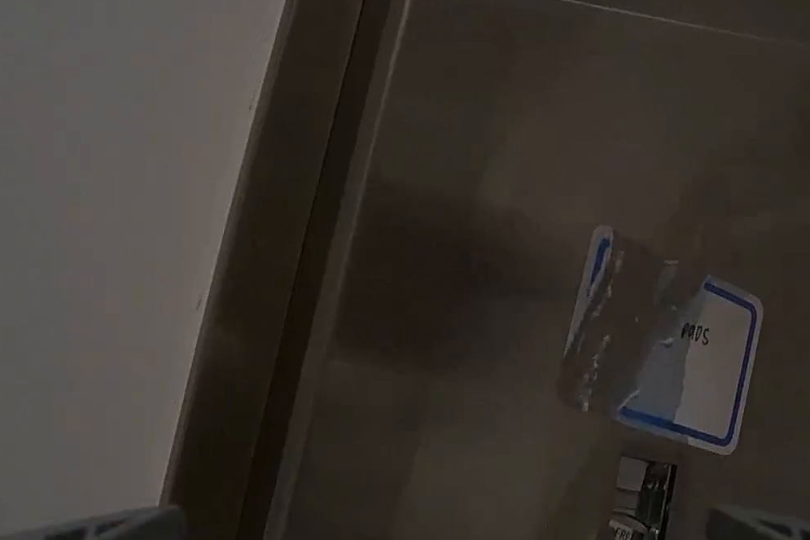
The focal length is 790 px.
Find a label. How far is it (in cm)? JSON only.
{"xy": [686, 392], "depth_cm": 26.8}
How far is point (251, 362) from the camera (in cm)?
24.2
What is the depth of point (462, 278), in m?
0.225
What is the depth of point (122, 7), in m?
0.230
